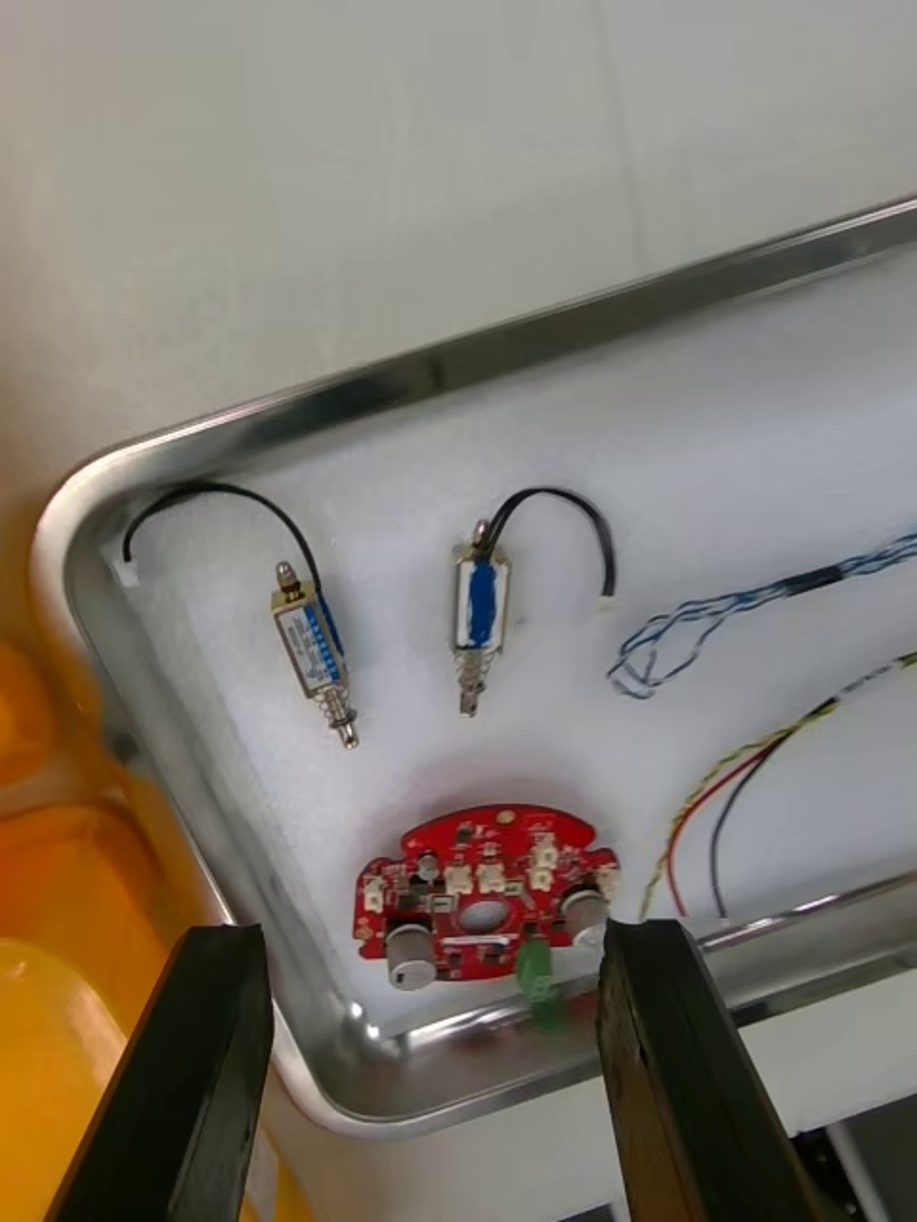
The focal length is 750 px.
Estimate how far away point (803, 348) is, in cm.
22.3
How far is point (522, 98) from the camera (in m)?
0.195
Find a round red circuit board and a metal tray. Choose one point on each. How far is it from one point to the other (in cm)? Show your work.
Round red circuit board: pixel (476, 888), depth ~ 25.4 cm
Metal tray: pixel (325, 1051), depth ~ 26.2 cm
Offset in the image plane ~ 8.1 cm
Depth offset = 26.2 - 25.4 = 0.8 cm
Distance = sqrt(offset in the image plane**2 + depth offset**2) = sqrt(8.1**2 + 0.8**2) = 8.1 cm
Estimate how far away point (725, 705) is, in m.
0.257
